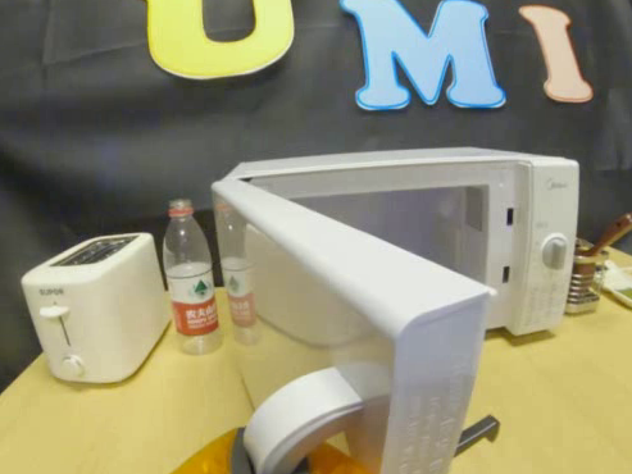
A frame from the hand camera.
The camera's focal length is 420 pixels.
Question: Determine the additional camera distance of the surface at x=432, y=3 over the surface at x=505, y=218. I need it in cm.
Answer: Approximately 31.6cm

Question: Determine the additional camera distance of the surface at x=421, y=118 over the surface at x=181, y=364. I need it in cm.
Answer: Approximately 30.4cm

Question: Determine the additional camera distance of the surface at x=105, y=41 over the surface at x=101, y=419. I need it in cm.
Answer: Approximately 29.5cm

Question: Along the viewing direction, how far away is the surface at x=564, y=23 (cm)?
Answer: Approximately 85.0cm

